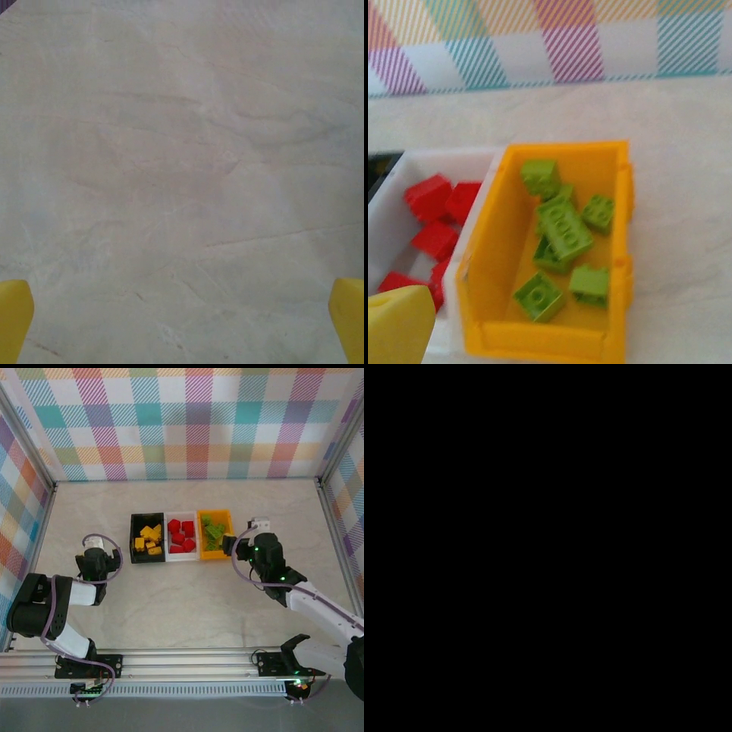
What is the separation between the fingertips and the orange-yellow bin seen at (484,269), in m? -> The gap from the gripper tips to the orange-yellow bin seen at (484,269) is around 0.175m.
Robot self-check: advance 0.3m in gripper direction; still short of the green legos seen at (565,229)? (Y/N) -> N.
What's the lateral misalignment of the green legos seen at (565,229) relative to the jaws, in m? -> The horizontal offset in the image from the tool tip to the green legos seen at (565,229) is 0.020m to the left.
